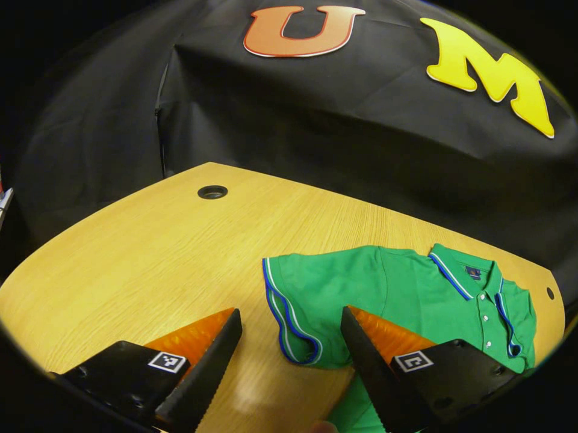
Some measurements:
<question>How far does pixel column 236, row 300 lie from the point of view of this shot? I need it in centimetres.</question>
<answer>15.2</answer>
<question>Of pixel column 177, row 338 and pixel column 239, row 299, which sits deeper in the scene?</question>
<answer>pixel column 239, row 299</answer>
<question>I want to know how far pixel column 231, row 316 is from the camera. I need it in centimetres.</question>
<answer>11.6</answer>
